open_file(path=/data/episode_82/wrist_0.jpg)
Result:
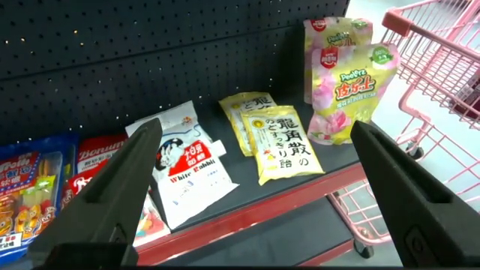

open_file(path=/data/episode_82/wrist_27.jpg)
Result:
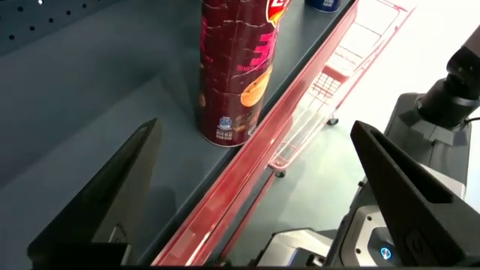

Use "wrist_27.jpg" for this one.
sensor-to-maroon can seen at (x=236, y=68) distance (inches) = 7.2
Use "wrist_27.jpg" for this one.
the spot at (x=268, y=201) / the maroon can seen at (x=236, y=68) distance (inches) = 43.5
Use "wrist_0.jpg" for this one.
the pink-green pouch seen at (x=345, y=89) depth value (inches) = 18.4
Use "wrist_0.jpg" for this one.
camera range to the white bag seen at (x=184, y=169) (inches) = 17.6
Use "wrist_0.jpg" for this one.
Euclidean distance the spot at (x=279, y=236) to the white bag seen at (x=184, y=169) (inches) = 19.6
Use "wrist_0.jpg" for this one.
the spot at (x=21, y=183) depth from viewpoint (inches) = 16.8
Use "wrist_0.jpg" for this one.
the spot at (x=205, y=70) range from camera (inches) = 21.8
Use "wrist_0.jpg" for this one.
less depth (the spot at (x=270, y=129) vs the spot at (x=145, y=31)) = spot at (x=145, y=31)
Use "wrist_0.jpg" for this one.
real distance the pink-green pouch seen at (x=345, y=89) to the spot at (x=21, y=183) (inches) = 23.9
